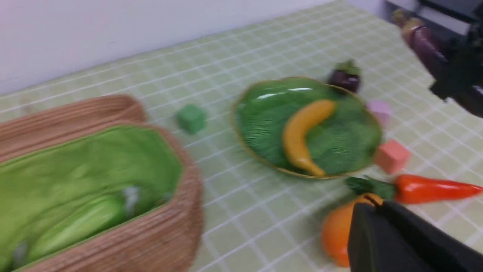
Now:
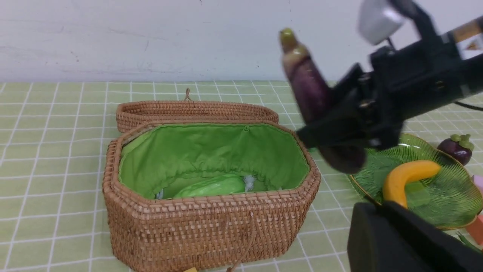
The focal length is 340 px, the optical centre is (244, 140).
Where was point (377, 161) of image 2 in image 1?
[272, 116]
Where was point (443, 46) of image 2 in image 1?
moved
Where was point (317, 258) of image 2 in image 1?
[231, 253]
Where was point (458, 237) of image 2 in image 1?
[368, 171]
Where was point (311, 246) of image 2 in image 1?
[222, 242]
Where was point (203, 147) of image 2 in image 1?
[51, 177]
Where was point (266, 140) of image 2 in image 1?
[129, 143]
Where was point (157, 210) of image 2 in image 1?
out of view
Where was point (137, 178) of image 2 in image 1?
out of view
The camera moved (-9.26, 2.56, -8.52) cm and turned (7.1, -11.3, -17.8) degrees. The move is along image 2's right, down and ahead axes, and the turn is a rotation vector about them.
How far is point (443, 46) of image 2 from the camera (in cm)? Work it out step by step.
Same point in image 1: it moved, so can't triangulate
Depth by eye ~ 26.5 cm
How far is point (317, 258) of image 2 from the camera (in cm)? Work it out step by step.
Same point in image 1: (231, 253)
Lens distortion: small
Without the rotation = (231, 253) rotated by (-7.1, 11.3, 17.8) degrees = (256, 302)
Disparity in x = 256 - 317 = -61 px
Pixels from centre = 256 - 244 = 12 px
Depth = (focal length * move right - pixels from centre * move ahead) / disparity = (340 * (-9.26) - 12 * (-8.52)) / (-61) = (-3148.4 - (-102.24)) / (-61) = -3046.16 / (-61) = 49.9 cm
